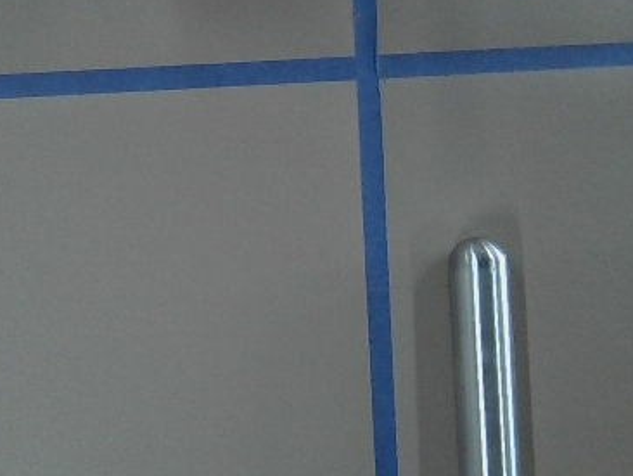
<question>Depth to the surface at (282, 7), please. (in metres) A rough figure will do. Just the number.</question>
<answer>0.33</answer>
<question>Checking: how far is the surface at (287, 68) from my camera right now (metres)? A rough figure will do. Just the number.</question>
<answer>0.33</answer>
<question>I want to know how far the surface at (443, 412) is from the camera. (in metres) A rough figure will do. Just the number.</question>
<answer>0.35</answer>
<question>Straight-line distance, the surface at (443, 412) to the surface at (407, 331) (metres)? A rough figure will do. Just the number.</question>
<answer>0.04</answer>
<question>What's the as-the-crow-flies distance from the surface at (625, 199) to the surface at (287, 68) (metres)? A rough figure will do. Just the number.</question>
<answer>0.15</answer>
